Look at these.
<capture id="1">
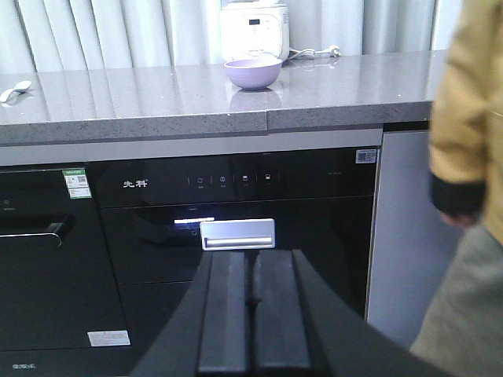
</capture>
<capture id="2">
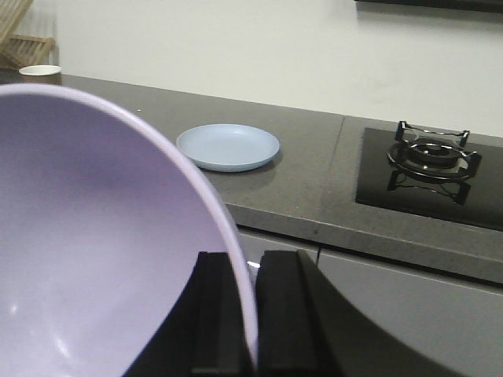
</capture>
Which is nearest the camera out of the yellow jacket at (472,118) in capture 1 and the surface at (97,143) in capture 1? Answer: yellow jacket at (472,118) in capture 1
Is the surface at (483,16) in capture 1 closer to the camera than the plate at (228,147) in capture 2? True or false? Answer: true
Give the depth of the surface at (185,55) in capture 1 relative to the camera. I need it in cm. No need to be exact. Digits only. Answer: 133
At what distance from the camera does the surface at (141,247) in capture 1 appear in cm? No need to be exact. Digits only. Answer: 89
